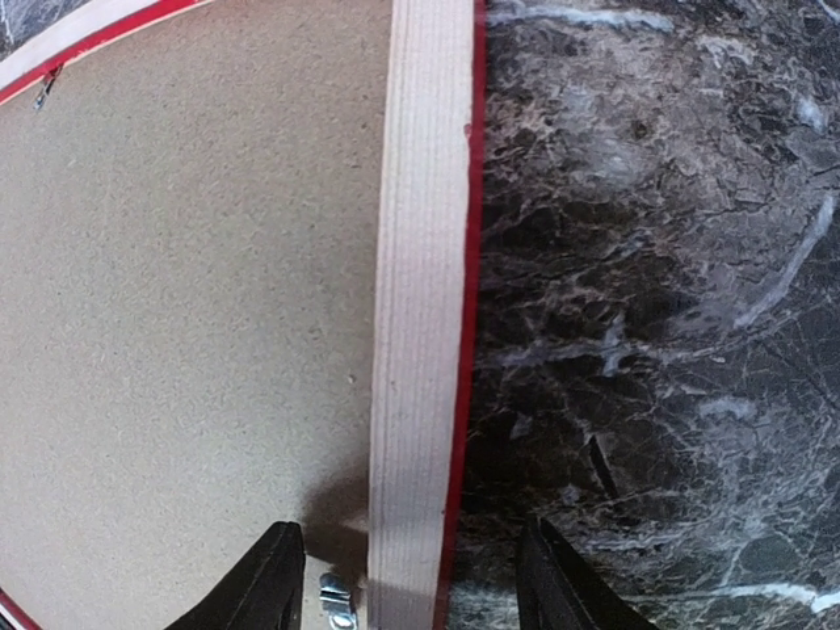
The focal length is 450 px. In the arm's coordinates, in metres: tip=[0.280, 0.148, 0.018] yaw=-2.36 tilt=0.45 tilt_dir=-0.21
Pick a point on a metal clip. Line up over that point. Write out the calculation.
Metal clip: at (336, 600)
Where the gripper would land: (410, 543)
Error right in the picture ≈ -0.022 m
Error up in the picture ≈ -0.026 m
Picture right, in the arm's axes = (cos(yaw), sin(yaw)) = (cos(-2.36), sin(-2.36)) = (-0.710, -0.704)
Picture up, in the arm's axes = (-sin(yaw), cos(yaw)) = (0.704, -0.710)
Move = error right × picture right + error up × picture up = -0.022 × (-0.710, -0.704) + (-0.026) × (0.704, -0.710) = (-0.003, 0.034) m
Goal = tip + move = (0.280, 0.148) + (-0.003, 0.034) = (0.277, 0.182) m
Length of the move = √((-0.003)² + 0.034²) = 0.034 m
Lined up before moving (within 0.02 m)? 0.034 ≥ 0.02, so no
